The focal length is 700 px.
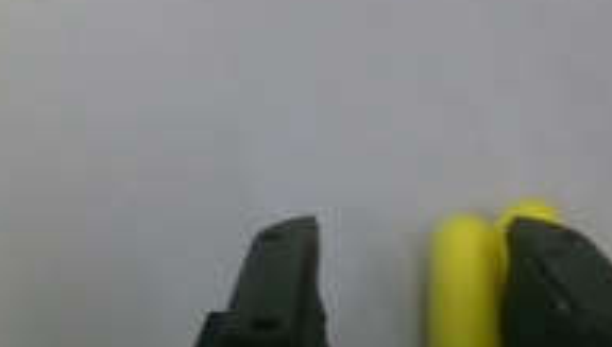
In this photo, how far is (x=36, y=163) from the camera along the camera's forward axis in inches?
4.99

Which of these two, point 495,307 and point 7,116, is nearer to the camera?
point 495,307

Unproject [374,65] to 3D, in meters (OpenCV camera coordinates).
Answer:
(0.013, -0.020, 0.129)

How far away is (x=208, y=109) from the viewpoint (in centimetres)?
12.8

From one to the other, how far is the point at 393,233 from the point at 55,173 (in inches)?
2.38

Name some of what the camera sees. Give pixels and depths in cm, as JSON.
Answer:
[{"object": "small yellow plastic cylinder", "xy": [466, 291], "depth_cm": 9.0}]

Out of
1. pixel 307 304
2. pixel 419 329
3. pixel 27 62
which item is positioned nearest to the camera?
pixel 307 304

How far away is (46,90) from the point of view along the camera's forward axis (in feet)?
0.432

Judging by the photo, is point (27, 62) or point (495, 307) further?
point (27, 62)

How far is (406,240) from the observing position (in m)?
0.118

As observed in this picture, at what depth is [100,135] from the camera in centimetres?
12.8

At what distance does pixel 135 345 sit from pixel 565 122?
0.085 metres

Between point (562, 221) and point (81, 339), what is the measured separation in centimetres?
8.4

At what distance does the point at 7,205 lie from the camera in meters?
0.125

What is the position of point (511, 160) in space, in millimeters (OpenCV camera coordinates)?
(37, -2, 122)

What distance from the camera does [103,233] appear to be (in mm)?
122

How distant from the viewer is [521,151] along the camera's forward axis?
0.401ft
